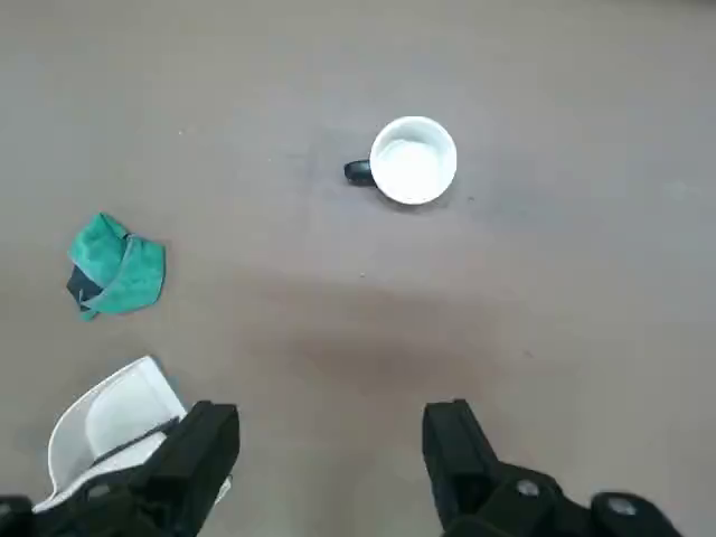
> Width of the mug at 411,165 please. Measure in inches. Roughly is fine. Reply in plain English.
The mug at 411,165 measures 4 in across.
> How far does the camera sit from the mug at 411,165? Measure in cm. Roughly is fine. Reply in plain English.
The estimated depth of the mug at 411,165 from the camera is 54 cm.
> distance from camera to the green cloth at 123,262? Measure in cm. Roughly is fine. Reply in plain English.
In this image, the depth of the green cloth at 123,262 is roughly 56 cm.
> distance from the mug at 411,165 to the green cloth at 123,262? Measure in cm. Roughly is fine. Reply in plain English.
The 3D distance between the mug at 411,165 and the green cloth at 123,262 comes to 39 cm.
